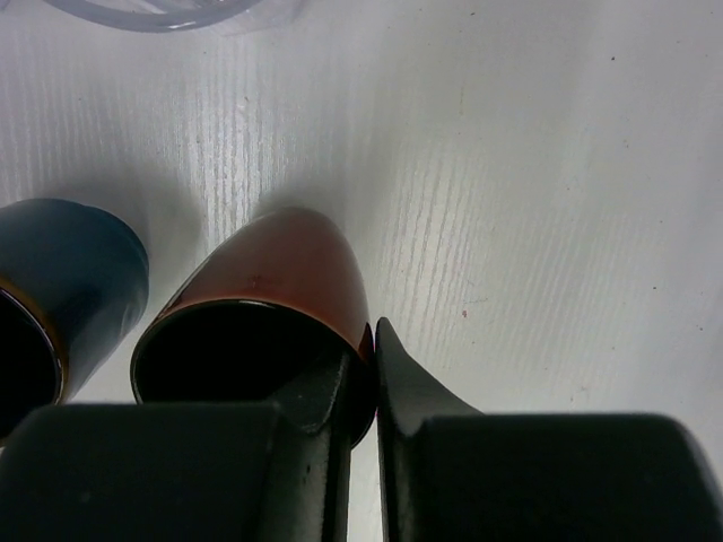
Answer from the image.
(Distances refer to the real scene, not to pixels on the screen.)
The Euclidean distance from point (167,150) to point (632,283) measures 21.9 centimeters.
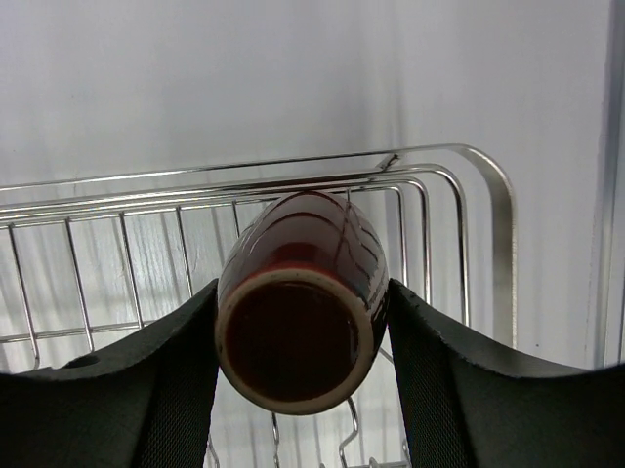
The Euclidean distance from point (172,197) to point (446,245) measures 16.7 centimeters.
